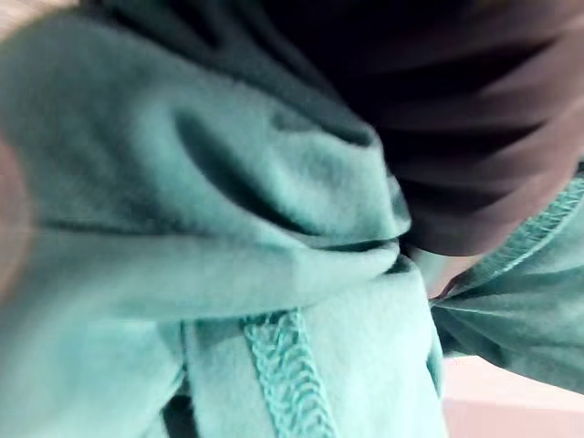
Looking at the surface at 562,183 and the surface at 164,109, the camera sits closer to the surface at 164,109.
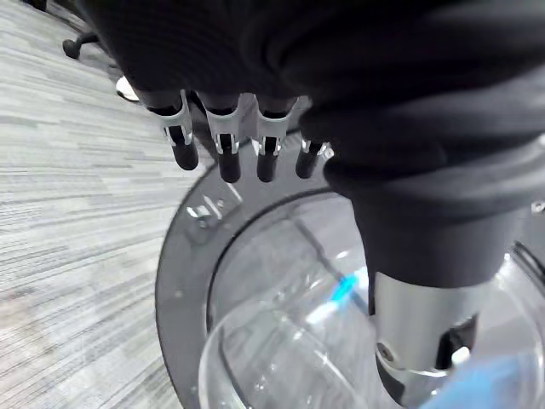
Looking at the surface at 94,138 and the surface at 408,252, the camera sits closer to the surface at 408,252.
